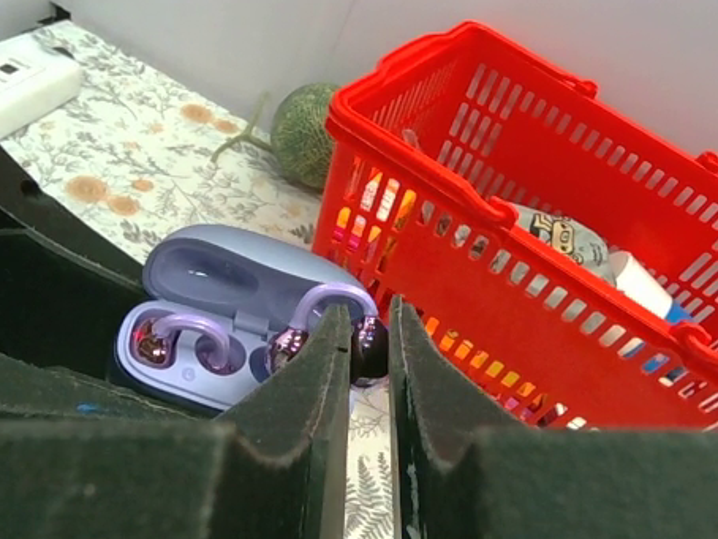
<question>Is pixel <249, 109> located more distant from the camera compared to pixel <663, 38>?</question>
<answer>yes</answer>
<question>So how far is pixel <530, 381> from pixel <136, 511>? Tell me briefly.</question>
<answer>~49.5 centimetres</answer>
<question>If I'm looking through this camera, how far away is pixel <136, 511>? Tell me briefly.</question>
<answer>3.3 centimetres, roughly.</answer>
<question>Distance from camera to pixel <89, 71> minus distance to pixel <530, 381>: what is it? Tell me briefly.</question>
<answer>Roughly 26.8 centimetres farther from the camera.</answer>
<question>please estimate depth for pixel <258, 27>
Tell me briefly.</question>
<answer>I'd say 75.1 centimetres.</answer>
